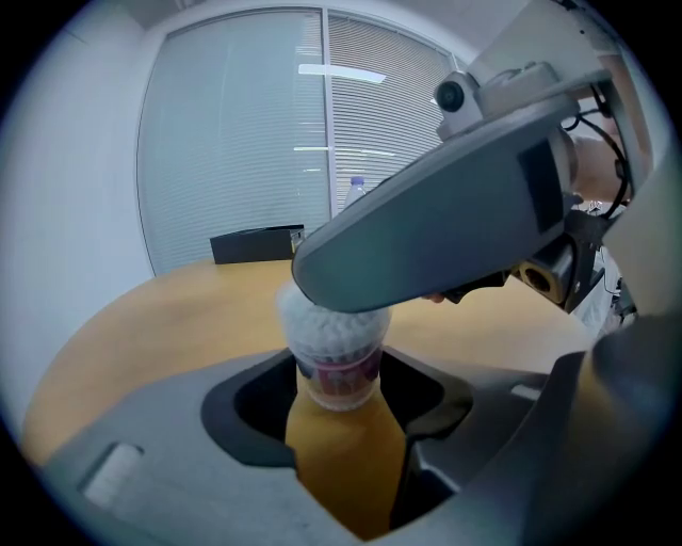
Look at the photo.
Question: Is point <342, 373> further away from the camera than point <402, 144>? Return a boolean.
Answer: False

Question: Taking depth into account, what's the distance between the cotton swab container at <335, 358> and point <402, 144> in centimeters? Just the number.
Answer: 108.6

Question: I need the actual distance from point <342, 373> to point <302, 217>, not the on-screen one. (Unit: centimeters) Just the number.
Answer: 78.5

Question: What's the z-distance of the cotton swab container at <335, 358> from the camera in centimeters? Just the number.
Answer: 6.8

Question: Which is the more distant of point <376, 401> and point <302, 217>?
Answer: point <302, 217>

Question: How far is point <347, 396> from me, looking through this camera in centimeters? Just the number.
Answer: 8.1

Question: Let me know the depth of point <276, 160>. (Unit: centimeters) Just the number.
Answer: 63.5

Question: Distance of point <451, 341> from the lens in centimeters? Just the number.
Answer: 13.3

